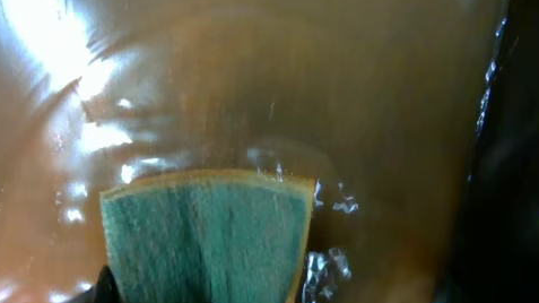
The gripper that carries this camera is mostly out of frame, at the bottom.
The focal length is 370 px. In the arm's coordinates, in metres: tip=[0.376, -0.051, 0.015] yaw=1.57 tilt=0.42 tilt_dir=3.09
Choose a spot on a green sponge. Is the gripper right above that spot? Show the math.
Green sponge: at (207, 227)
Spot straight below the gripper: (281, 289)
Gap right in the image ≈ -0.019 m
Gap up in the image ≈ 0.017 m
Image right, in the arm's axes = (cos(yaw), sin(yaw)) = (cos(1.57), sin(1.57)) = (0.001, 1.000)
Image up, in the arm's axes = (-sin(yaw), cos(yaw)) = (-1.000, 0.001)
Move = gap right × image right + gap up × image up = -0.019 × (0.001, 1.000) + 0.017 × (-1.000, 0.001) = (-0.017, -0.019) m
Goal = tip + move = (0.376, -0.051) + (-0.017, -0.019) = (0.359, -0.070) m
Length of the move = √((-0.017)² + (-0.019)²) = 0.025 m
Lined up (within 0.02 m)? 0.025 ≥ 0.02, so no
